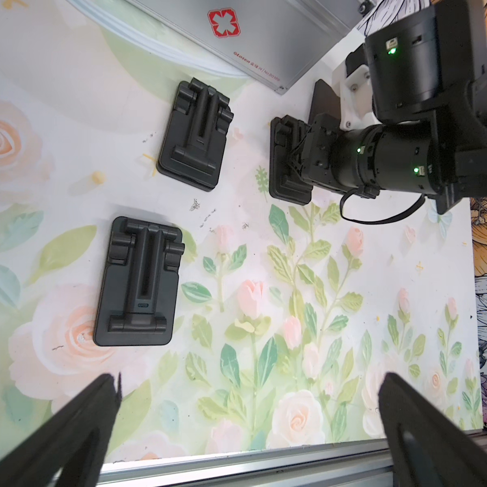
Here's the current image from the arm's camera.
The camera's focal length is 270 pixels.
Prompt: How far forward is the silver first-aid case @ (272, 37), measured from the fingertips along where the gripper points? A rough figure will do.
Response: approx. 34 cm

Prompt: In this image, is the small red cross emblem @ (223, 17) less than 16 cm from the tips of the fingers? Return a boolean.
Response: false

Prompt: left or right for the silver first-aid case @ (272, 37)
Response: right

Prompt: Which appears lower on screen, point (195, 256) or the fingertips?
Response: the fingertips

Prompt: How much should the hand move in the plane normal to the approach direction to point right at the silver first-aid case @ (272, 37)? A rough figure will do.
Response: right by 3 cm, up by 14 cm

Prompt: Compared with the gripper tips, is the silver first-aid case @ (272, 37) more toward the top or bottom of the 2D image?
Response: top

